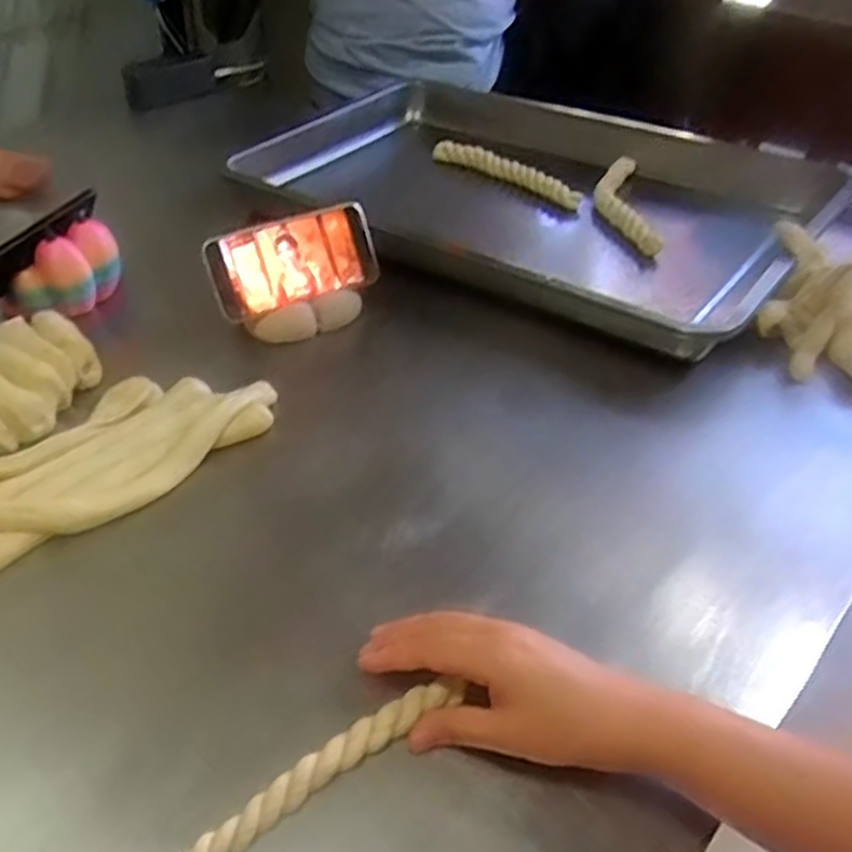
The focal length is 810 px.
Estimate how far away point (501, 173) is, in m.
0.930
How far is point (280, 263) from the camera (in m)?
0.717
